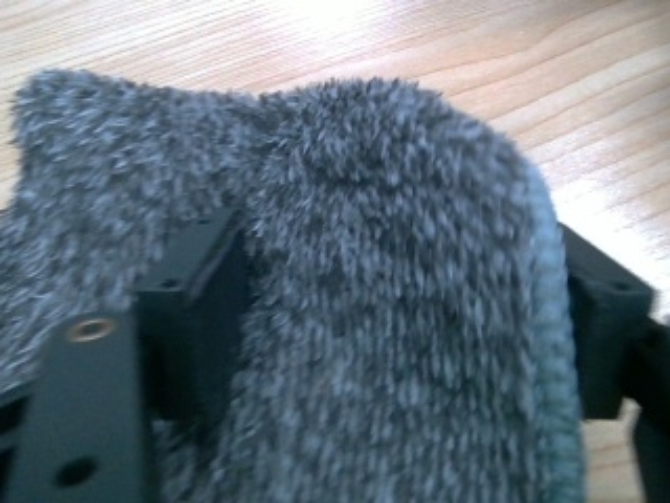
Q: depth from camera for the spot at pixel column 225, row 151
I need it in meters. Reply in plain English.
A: That's 0.122 meters.
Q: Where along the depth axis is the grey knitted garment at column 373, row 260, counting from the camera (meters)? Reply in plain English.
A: It's roughly 0.089 meters from the lens.
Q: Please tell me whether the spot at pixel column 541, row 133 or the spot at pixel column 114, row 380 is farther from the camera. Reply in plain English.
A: the spot at pixel column 541, row 133
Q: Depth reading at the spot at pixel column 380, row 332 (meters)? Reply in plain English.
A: Roughly 0.083 meters.
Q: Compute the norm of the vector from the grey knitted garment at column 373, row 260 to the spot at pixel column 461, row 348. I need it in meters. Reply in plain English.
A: About 0.024 meters.
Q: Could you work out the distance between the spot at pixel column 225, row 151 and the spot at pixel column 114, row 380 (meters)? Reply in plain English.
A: About 0.074 meters.
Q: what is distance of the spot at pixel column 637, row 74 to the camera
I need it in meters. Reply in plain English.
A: About 0.134 meters.
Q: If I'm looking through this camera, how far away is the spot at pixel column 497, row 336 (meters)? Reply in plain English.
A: It's roughly 0.071 meters from the lens.
